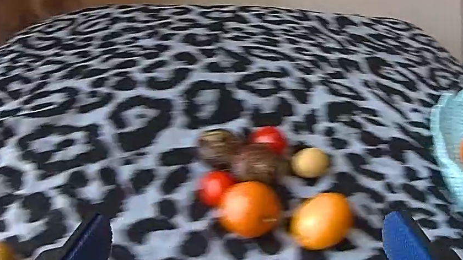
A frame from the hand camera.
Q1. Starting a slow downward pan at the top of the picture, which would a viewer see before the other: the orange at pixel column 248, row 206 or the yellowish fruit at pixel column 310, row 164?
A1. The yellowish fruit

Q2. If a horizontal line swept down the image from its top edge, which would it touch first, the orange at pixel column 248, row 206 or the yellowish fruit at pixel column 310, row 164?
A2. The yellowish fruit

